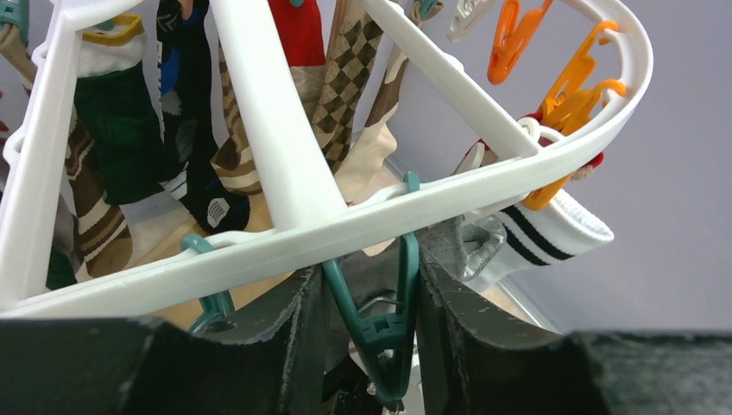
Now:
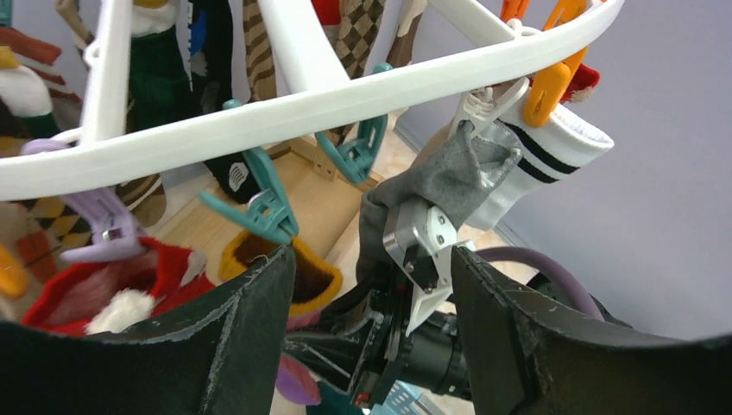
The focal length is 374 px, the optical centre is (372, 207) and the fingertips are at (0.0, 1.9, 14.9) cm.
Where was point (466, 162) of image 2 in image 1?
[454, 259]
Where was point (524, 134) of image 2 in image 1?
[518, 214]
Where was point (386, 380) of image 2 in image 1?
out of view
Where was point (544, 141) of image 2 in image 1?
[540, 223]
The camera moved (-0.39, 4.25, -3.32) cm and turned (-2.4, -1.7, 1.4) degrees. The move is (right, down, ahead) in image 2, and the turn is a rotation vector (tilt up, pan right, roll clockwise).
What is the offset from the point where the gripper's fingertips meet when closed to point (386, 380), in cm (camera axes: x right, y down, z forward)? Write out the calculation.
Same point in image 1: out of view, so can't triangulate
Estimated depth ≈ 24.6 cm
Right of the camera = (x − centre x) × depth ÷ focal length = (386 − 372) × 24.6 ÷ 374 = 0.9 cm
Down from the camera = (y − centre y) × depth ÷ focal length = (380 − 207) × 24.6 ÷ 374 = 11.4 cm
Offset = (right, down, depth) − fingertips = (0.9, 11.4, 24.6) − (0.0, 1.9, 14.9) = (0.9, 9.5, 9.7) cm
If I closed now, would that point be between the fingertips? no
